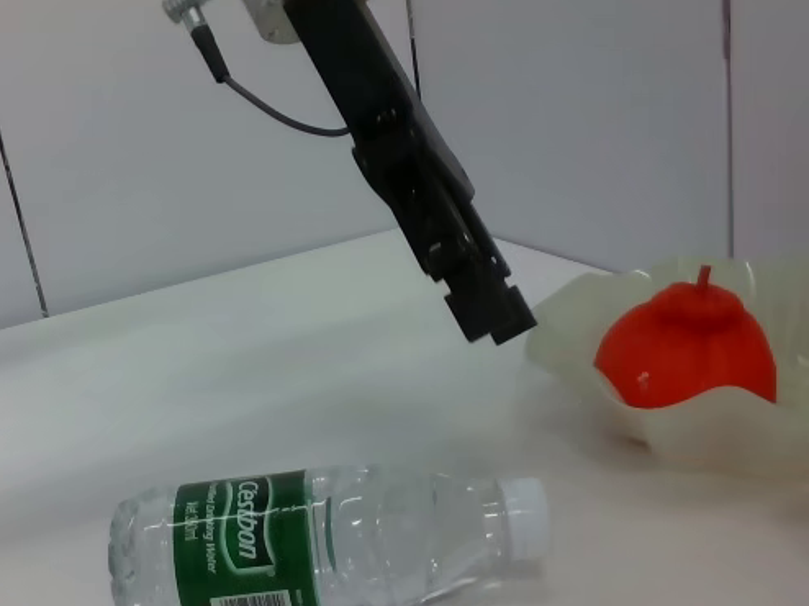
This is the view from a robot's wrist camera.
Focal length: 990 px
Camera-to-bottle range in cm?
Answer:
39.2 cm.
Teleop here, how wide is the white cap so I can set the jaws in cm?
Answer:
1.5 cm.
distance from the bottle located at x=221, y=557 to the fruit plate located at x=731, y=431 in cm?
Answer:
23.3 cm.
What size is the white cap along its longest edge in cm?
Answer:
3.3 cm.
